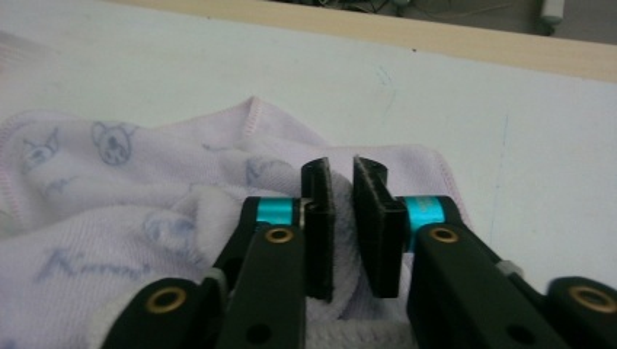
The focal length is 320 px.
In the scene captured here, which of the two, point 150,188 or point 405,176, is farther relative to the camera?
point 405,176

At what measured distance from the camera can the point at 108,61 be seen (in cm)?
28.3

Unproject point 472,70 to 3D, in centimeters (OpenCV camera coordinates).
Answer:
(11.6, -7.3, 22.3)

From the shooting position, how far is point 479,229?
157 mm

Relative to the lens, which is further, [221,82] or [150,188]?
[221,82]

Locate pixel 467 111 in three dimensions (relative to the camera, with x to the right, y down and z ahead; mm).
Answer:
(102, -40, 202)

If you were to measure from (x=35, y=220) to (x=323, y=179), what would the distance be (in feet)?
0.529

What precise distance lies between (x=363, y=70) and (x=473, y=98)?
7.8cm

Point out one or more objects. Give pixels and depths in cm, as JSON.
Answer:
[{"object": "towel", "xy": [109, 218], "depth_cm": 12.3}]

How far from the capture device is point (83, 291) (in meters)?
0.108

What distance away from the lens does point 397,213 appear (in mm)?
79

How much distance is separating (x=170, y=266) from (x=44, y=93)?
9.89 inches

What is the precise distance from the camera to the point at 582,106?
194 mm

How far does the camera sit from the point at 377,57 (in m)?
0.242

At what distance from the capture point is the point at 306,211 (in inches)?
3.20

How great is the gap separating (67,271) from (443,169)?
0.179 m

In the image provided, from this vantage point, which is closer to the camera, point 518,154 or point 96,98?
point 518,154

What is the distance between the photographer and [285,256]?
63mm
